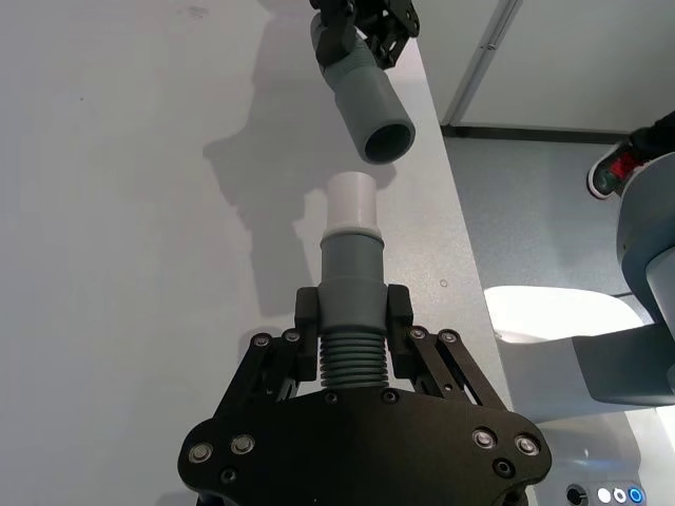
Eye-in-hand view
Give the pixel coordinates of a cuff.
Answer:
(x=372, y=106)
